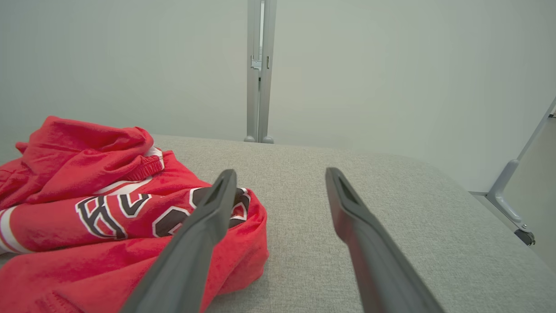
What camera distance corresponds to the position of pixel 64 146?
0.24m

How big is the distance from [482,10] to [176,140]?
0.88 metres

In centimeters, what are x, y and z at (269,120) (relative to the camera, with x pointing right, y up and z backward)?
(-2.8, 12.1, -77.0)

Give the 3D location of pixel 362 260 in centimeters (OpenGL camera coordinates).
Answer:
(2.6, -3.2, -6.9)

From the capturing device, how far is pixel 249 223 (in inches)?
6.93

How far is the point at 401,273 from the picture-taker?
60 millimetres

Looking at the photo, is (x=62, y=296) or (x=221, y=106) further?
(x=221, y=106)

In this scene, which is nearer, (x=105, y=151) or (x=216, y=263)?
(x=216, y=263)

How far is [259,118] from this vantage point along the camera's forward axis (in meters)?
0.77

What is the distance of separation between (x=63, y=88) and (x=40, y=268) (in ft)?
2.72

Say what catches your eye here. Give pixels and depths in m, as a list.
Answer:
- metal frame leg (502, 181): 0.873 m
- garment (72, 208): 0.183 m

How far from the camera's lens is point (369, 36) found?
643 millimetres

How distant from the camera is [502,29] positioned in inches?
24.65

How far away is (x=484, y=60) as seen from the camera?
0.67 meters

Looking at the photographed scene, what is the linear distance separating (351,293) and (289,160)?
0.779 feet

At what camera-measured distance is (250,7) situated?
23.96 inches

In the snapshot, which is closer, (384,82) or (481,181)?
(384,82)

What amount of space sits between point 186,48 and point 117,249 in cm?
64.3
